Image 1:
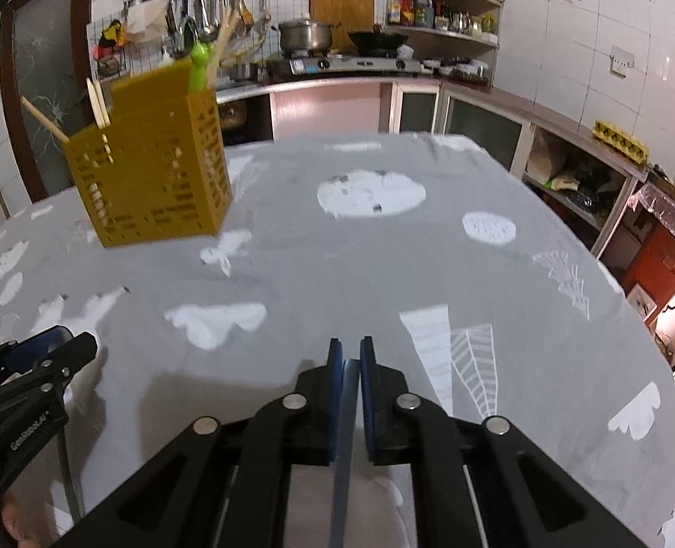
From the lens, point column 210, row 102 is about 21.5 centimetres away.
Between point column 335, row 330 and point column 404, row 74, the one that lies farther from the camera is point column 404, row 74.
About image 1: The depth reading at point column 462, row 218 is 26.7 centimetres.
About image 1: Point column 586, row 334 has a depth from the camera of 16.2 centimetres.
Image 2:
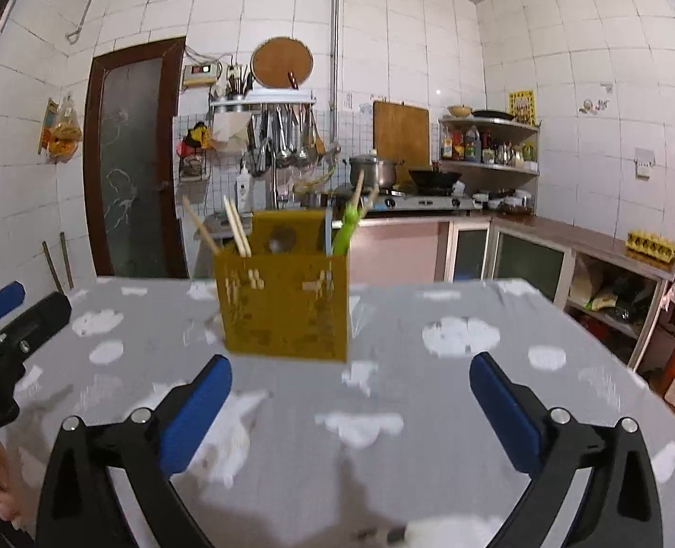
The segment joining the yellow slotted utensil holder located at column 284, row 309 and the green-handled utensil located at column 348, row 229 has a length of 11.5 centimetres.
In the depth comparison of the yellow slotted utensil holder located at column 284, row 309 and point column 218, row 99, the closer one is the yellow slotted utensil holder located at column 284, row 309.
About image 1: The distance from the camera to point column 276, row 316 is 18.9 centimetres.
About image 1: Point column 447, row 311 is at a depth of 18.8 centimetres.
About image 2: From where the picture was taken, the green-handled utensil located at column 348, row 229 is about 32.0 centimetres away.
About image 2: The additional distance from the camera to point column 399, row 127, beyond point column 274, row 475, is 153.5 centimetres.
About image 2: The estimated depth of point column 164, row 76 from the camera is 116.7 centimetres.
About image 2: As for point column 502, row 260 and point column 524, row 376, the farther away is point column 502, row 260.
